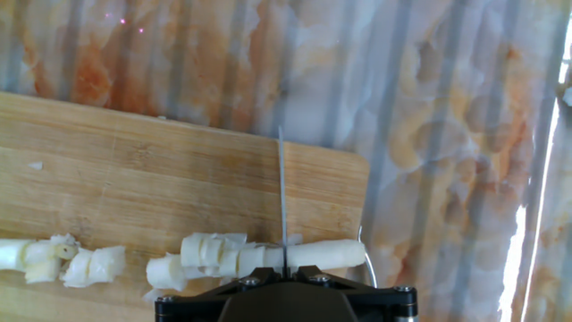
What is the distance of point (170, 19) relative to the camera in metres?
0.302

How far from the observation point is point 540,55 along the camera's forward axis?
0.307m

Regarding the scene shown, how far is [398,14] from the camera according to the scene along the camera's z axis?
304 mm

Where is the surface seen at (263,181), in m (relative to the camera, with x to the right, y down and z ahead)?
(-0.019, 0.011, 0.294)

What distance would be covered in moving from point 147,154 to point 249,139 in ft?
0.245

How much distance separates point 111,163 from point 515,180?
30.4cm

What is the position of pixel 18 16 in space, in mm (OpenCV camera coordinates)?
(-203, -112, 301)

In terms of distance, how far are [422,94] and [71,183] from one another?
0.267 metres

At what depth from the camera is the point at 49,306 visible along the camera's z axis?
29.7cm

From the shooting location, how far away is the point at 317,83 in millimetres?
306

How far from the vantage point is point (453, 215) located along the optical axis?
314 mm

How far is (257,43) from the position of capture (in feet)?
0.997

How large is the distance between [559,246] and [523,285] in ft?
0.136

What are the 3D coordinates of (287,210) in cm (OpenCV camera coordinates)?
(-0.2, 3.2, 29.5)

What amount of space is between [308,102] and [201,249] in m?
0.134

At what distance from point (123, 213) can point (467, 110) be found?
26.8 cm

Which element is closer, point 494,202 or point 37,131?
point 37,131

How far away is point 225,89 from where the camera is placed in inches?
12.04

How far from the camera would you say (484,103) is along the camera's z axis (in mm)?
309
